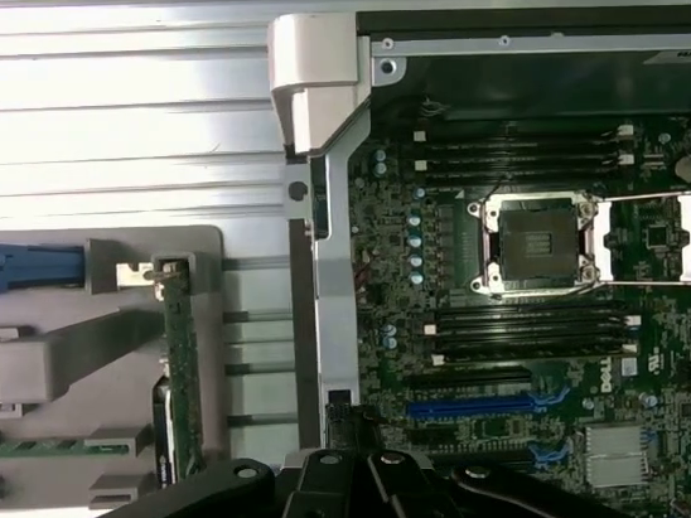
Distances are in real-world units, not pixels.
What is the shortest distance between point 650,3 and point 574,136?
0.125 m

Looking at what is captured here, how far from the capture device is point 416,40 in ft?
0.688

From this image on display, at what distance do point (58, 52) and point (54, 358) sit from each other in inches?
9.98

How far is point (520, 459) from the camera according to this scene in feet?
1.205

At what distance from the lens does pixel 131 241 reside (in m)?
0.363

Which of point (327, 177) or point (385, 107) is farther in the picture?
point (385, 107)

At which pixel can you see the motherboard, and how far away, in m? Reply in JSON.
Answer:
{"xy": [532, 327], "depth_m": 0.366}

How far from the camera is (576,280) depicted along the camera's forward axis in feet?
1.206

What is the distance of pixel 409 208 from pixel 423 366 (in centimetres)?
11.5

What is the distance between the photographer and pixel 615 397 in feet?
1.222

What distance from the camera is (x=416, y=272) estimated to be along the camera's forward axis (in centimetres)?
35.8

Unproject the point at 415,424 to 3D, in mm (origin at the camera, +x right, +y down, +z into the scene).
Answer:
(51, 121, 363)

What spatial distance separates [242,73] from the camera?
1.211ft

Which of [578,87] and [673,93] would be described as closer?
[578,87]

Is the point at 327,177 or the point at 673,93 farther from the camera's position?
the point at 673,93

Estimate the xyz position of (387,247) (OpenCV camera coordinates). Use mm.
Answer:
(30, -8, 359)

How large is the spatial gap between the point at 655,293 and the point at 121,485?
0.415 meters

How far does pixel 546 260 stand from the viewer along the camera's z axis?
365mm
